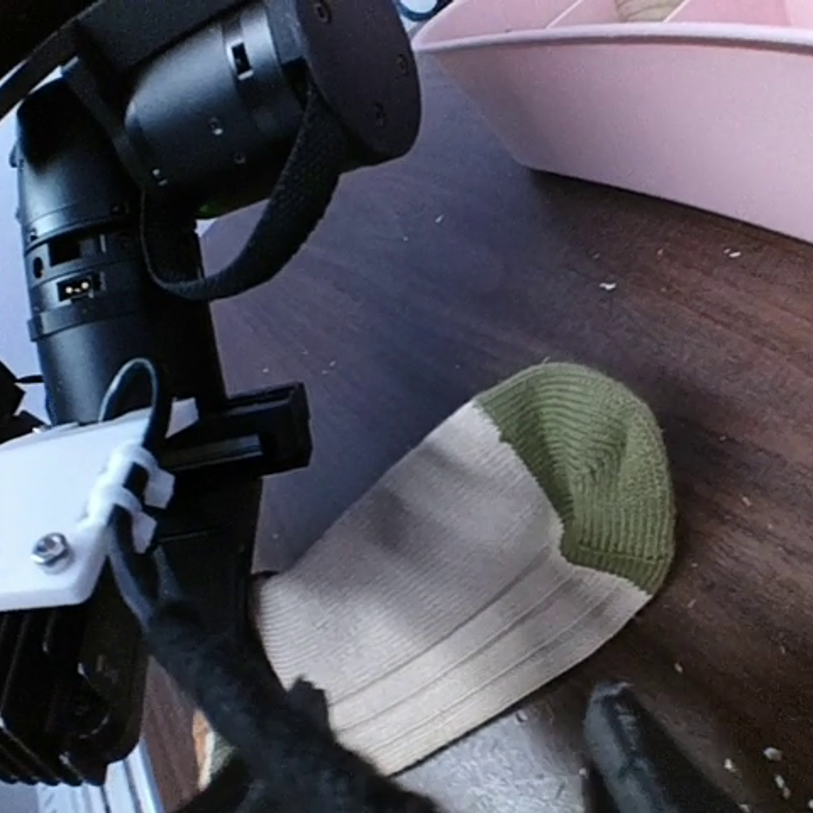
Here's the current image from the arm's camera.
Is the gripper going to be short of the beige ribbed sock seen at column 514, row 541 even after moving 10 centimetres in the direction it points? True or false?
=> False
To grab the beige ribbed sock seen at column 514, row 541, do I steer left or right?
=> Right
